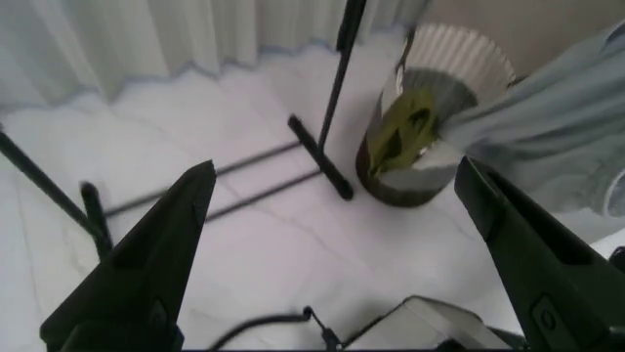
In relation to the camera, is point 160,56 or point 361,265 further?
point 160,56

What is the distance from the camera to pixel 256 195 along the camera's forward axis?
1.038 metres

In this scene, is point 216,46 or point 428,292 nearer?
point 428,292

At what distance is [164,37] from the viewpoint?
112.2cm

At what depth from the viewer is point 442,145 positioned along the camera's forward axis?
28.62 inches

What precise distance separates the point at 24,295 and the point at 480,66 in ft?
4.636

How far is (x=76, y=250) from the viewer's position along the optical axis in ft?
2.794

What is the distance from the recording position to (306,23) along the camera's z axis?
56.60 inches

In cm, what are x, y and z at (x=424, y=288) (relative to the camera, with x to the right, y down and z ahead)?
(34.2, 33.5, 95.2)

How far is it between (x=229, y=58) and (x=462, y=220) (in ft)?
3.693

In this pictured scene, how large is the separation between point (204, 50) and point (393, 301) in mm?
1124

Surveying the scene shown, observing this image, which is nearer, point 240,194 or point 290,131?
point 240,194

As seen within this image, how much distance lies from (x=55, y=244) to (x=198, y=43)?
834 mm

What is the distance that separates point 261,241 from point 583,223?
891 millimetres

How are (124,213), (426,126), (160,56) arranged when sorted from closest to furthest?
(426,126) < (124,213) < (160,56)

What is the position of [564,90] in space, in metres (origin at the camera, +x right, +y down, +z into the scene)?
(0.360, -0.124, 0.444)

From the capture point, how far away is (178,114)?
1182mm

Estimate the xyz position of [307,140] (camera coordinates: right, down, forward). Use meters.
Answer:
(-0.013, -0.138, 1.175)

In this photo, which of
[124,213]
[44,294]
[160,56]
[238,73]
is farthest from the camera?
[238,73]

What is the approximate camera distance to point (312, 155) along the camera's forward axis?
1156 mm

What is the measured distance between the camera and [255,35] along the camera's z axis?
1.272 metres

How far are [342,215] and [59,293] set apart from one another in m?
0.799

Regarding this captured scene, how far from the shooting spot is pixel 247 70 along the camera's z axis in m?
1.388
